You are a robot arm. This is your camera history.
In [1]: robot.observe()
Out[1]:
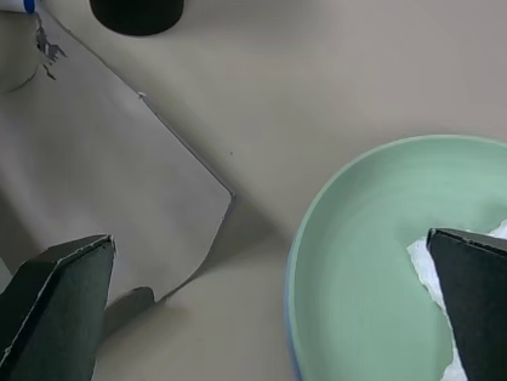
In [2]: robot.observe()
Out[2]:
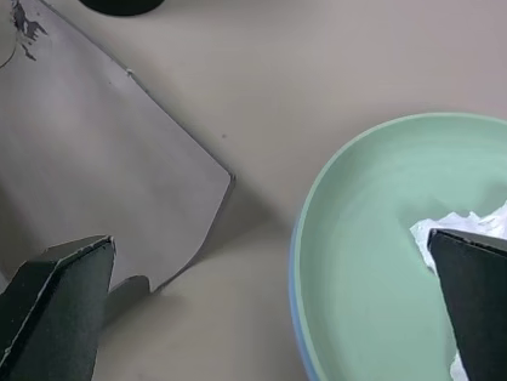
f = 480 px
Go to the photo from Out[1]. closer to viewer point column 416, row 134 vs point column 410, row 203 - Point column 410, row 203
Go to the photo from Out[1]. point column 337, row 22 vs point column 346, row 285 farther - Point column 337, row 22
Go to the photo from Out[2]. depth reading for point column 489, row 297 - 3.3 inches
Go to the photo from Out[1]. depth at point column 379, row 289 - 8.2 inches
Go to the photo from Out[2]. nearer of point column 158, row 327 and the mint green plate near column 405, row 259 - Point column 158, row 327
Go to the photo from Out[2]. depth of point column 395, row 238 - 8.5 inches
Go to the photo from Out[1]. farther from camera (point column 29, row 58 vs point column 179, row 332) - Point column 29, row 58
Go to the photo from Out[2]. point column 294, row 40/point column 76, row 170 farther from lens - Point column 294, row 40
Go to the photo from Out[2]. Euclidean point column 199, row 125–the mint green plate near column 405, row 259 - 4.5 inches
